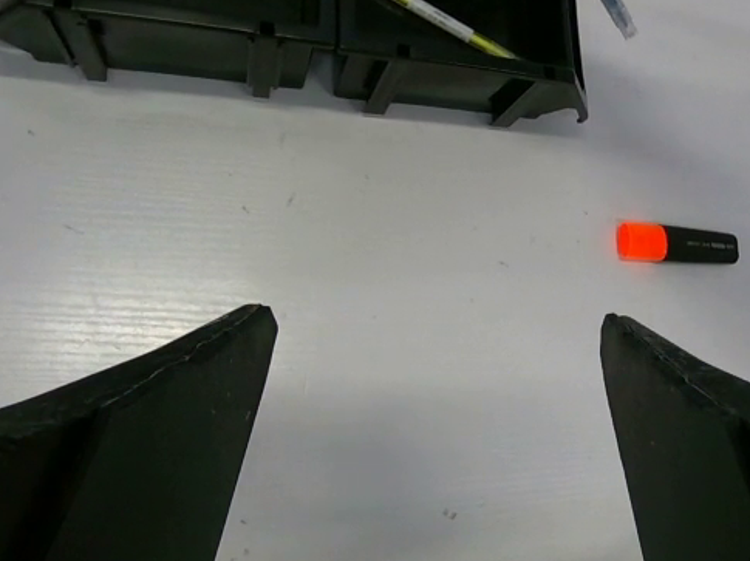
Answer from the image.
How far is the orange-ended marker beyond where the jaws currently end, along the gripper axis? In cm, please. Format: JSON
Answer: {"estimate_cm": 20.1}
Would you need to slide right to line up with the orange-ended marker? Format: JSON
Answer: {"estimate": true}
